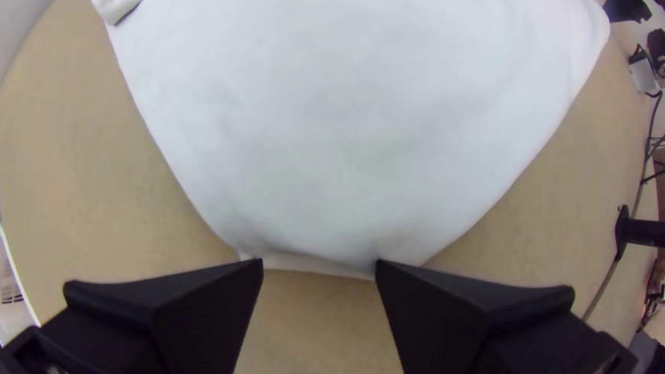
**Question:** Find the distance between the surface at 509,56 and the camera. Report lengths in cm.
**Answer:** 15.0

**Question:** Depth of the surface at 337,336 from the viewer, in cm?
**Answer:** 13.7

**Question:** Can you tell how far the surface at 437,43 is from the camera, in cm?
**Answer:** 14.6

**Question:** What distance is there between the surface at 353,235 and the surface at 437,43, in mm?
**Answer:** 136

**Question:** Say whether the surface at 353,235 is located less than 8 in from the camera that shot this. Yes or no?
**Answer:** Yes.

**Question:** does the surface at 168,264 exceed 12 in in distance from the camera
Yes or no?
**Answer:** No.

